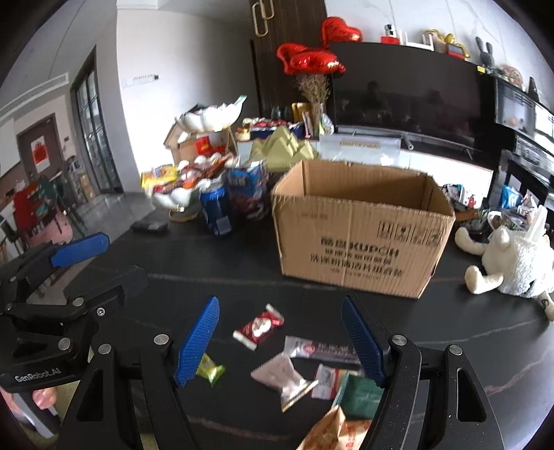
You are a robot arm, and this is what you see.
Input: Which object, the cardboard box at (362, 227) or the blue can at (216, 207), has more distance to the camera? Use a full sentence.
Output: Out of the cardboard box at (362, 227) and the blue can at (216, 207), the one further from the camera is the blue can.
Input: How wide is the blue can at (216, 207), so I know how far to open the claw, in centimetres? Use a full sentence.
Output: For the blue can at (216, 207), the width is 5.8 cm.
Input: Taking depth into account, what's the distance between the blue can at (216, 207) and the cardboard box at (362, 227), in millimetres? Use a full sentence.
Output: Going straight from the blue can at (216, 207) to the cardboard box at (362, 227) covers 298 mm.
